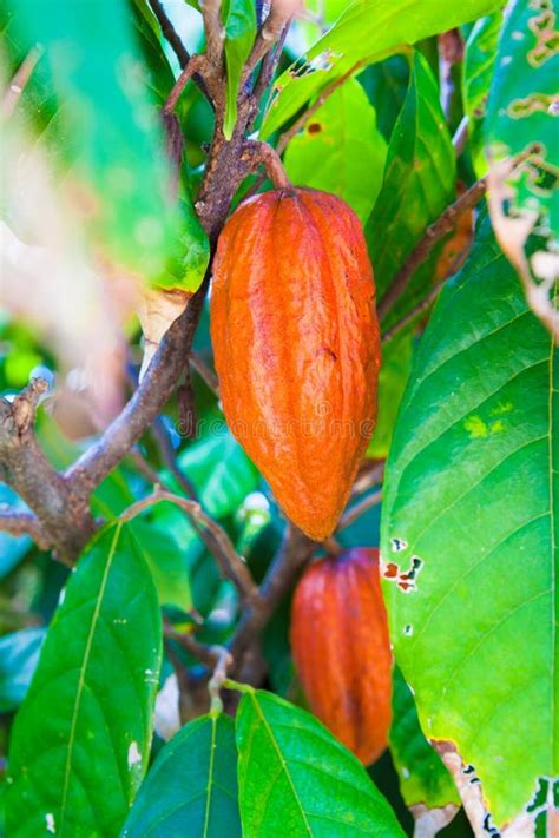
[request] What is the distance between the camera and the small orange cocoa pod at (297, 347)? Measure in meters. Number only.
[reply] 0.645
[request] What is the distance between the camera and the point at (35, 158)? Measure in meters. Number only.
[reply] 0.605
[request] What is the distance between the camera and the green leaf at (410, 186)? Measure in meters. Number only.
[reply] 0.820
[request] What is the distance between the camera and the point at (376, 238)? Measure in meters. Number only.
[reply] 0.826
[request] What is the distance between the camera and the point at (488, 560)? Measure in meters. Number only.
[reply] 0.630
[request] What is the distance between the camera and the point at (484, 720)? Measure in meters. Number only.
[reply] 0.620
